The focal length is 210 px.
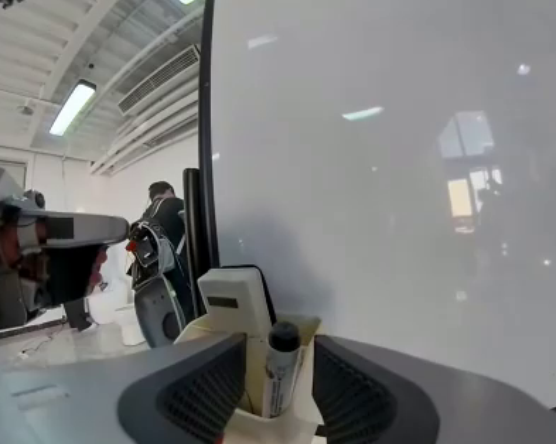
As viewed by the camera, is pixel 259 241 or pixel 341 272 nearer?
pixel 341 272

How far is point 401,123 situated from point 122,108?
3.22 metres

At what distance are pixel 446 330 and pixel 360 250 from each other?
0.337 feet

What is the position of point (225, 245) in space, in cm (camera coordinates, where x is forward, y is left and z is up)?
(22.6, 5.7, -2.5)

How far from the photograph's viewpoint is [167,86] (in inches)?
78.58

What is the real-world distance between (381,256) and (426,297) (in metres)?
0.05

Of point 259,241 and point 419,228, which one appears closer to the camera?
point 419,228

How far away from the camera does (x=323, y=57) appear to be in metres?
0.19

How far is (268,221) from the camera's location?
20.7 cm

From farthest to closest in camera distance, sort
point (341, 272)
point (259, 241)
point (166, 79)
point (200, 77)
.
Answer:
point (166, 79), point (200, 77), point (259, 241), point (341, 272)

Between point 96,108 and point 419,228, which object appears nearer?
point 419,228

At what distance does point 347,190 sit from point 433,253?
8.9 centimetres

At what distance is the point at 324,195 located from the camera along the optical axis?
18.5 centimetres

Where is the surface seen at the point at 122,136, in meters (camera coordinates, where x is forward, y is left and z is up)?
(2.827, 2.438, 1.365)

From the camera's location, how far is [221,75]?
0.24 meters

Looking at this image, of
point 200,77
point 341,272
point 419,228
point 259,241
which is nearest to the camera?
point 419,228

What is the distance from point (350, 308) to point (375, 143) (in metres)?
0.14

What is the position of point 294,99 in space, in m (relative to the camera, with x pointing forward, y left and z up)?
(0.198, -0.017, 0.122)

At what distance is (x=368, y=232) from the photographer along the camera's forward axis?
16.9 centimetres

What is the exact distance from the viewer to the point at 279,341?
0.324 ft

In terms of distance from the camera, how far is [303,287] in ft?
0.62

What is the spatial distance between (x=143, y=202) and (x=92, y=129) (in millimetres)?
1461

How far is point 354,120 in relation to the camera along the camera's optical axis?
0.17 m
